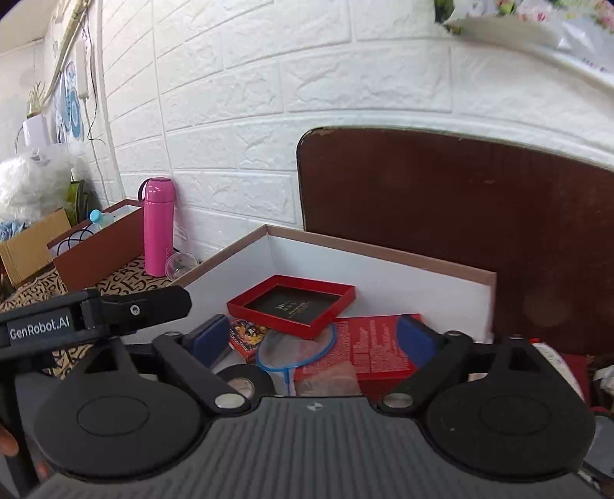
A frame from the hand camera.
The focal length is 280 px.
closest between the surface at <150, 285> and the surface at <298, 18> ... The surface at <298, 18>
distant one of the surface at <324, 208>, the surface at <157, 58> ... The surface at <157, 58>
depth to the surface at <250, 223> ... 0.447 m
